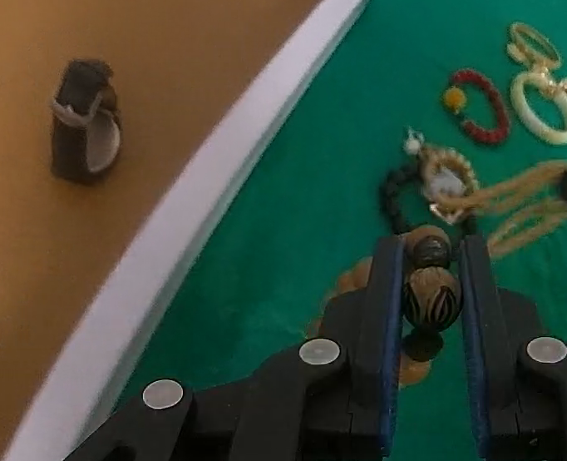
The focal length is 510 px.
**Question:** Depth estimate for the dark watch at pixel <86, 131>, please. Report lengths in millimetres. Leave out the unit.
**Answer:** 212

**Question:** Out of the white box at pixel <298, 69> and the surface at <493, 142>, which one is the farther away?
**Answer:** surface at <493, 142>

**Question:** From where this photo was taken, how far away is the surface at <352, 161> in millimetres? Leave out the unit.
**Answer:** 330

**Question:** Is the surface at <392, 281> or is the surface at <505, 453> the farther one from the camera?
**Answer:** surface at <392, 281>

